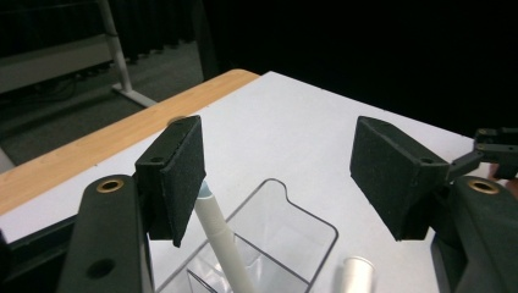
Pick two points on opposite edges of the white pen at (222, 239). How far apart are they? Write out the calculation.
True size ~ 1.4 cm
Edges: (211, 245), (233, 235)
Apparent size = sqrt((233 - 211)**2 + (245 - 235)**2) = 24 px
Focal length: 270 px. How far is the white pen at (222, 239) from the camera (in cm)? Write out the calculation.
Distance = focal length * true size / apparent size = 270 * 1.4 / 24 = 15.8 cm
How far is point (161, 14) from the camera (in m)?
2.227
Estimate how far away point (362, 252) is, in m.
0.265
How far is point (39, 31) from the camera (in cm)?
154.7
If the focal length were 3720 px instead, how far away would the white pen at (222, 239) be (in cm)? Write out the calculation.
Distance = focal length * true size / apparent size = 3720 * 1.4 / 24 = 217.0 cm
